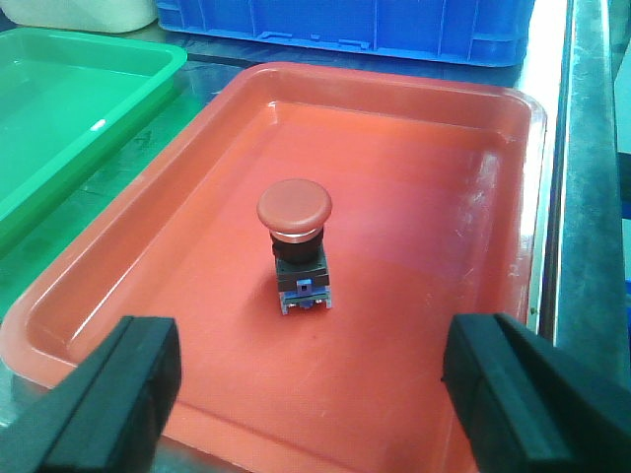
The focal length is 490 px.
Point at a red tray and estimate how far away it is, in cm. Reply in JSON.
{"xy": [428, 165], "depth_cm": 37.7}
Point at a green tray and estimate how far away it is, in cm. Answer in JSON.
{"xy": [77, 91], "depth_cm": 50.2}
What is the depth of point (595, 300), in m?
0.262
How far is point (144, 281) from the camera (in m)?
0.314
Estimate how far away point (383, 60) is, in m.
0.499
